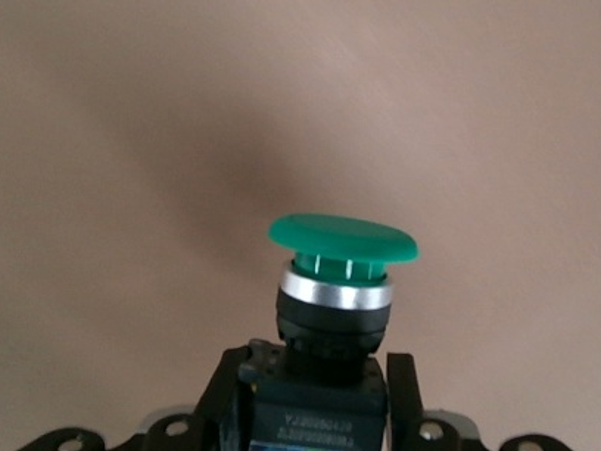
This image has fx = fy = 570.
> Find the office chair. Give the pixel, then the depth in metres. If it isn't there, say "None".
None
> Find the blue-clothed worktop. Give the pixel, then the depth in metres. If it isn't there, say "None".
None
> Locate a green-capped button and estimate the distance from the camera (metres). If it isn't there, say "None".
(343, 243), 0.141 m
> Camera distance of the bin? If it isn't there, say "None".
None
